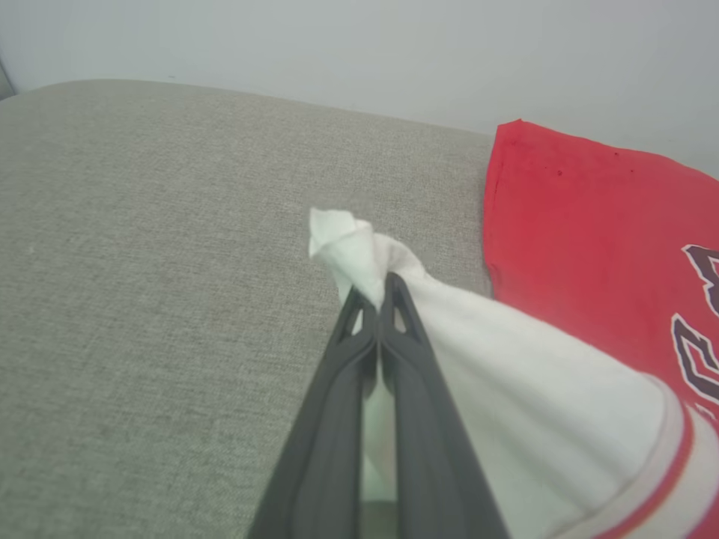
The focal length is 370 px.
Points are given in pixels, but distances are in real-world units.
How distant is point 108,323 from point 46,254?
6.0cm

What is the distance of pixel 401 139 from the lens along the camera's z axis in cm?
30.8

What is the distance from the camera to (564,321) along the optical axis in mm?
169

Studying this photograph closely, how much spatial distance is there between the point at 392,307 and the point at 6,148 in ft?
1.012

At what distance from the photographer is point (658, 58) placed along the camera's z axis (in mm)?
417

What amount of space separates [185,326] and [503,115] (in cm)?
50.3

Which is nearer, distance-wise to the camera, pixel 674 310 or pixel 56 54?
pixel 674 310

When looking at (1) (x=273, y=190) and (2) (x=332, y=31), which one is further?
(2) (x=332, y=31)

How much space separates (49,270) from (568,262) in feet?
0.859

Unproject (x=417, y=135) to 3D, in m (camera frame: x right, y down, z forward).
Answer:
(0.051, -0.119, 0.319)

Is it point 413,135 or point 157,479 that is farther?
point 413,135

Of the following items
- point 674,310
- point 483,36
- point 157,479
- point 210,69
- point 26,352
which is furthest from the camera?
point 210,69

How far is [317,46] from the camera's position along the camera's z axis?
48.1 centimetres

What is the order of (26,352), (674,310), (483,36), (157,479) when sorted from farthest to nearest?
(483,36)
(674,310)
(26,352)
(157,479)

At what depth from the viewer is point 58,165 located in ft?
0.779

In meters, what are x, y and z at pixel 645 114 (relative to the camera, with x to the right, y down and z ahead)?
(0.405, -0.220, 0.466)

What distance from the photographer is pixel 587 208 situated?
0.235 meters

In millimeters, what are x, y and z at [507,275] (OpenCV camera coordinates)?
(78, 3, 186)

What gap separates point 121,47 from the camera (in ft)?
1.723

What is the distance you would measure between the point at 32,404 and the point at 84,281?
5.6 cm

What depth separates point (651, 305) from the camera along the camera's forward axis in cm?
18.2

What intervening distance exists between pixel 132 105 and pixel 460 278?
30.9 centimetres

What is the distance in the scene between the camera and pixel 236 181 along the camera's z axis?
23.4 cm
